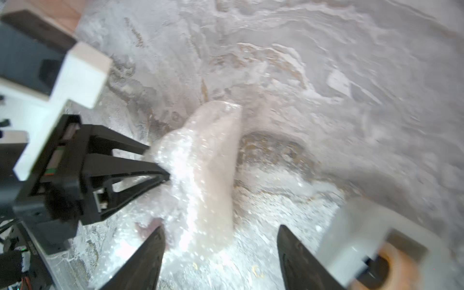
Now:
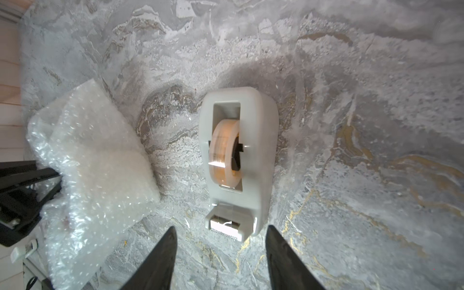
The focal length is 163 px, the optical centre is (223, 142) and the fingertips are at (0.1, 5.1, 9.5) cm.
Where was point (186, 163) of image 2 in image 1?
[276, 223]
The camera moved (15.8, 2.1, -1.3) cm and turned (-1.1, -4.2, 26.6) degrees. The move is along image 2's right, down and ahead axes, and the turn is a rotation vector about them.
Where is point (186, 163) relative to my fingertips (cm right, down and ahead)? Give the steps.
Same point in image 1: (276, 223)
Lens distortion: small
With the camera's turn undone = (276, 223) rotated by (1.1, 4.2, -26.6) degrees = (320, 186)
Disparity in x = 320 - 186 = 134 px
Pixels from centre = 320 - 223 = 97 px
Depth = (focal length × move right - pixels from centre × move ahead) / disparity = (163 × 15.8 - 97 × (-1.3)) / 134 = (2575.4 - (-126.1)) / 134 = 2701.5 / 134 = 20.2 cm
Right of the camera ≈ -4.5 cm
Down from the camera ≈ 2.4 cm
From the fingertips = (right, down, depth) - fingertips = (-4.5, 2.4, 20.2) - (0.1, 5.1, 9.5) = (-4.6, -2.7, 10.7) cm
Would the fingertips close on that exact spot? no
